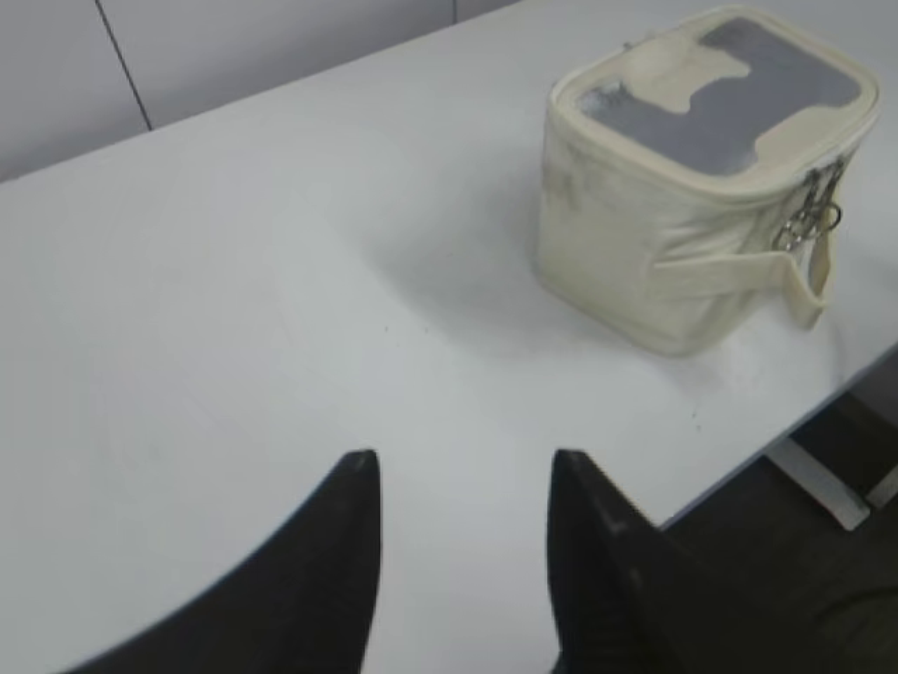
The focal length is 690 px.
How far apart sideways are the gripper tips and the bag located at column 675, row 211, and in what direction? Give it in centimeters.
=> Right by 12cm.
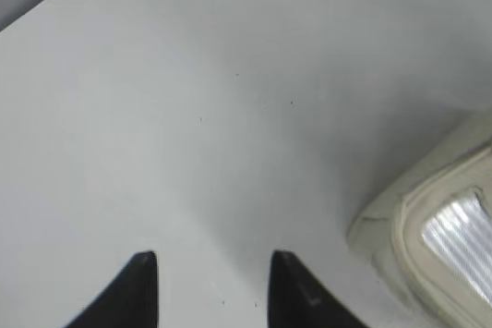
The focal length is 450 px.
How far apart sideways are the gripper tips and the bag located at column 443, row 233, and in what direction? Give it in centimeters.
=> Right by 13cm.
